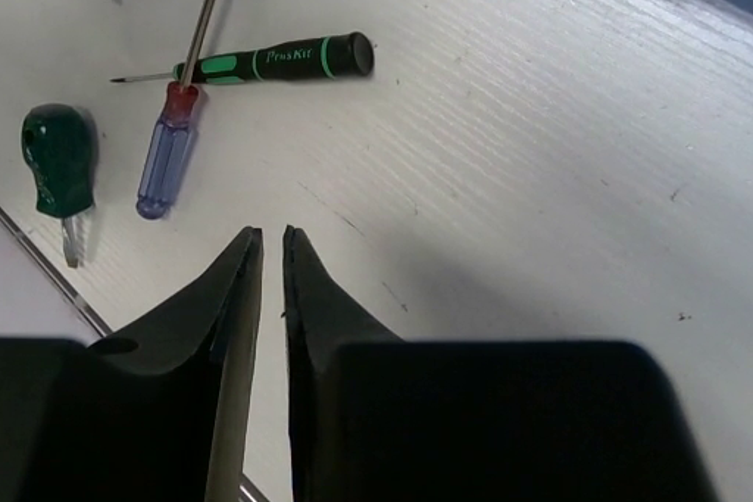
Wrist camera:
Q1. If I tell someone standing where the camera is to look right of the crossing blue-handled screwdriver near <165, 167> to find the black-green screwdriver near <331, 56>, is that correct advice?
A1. yes

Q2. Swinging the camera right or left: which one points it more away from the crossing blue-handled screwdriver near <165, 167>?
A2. right

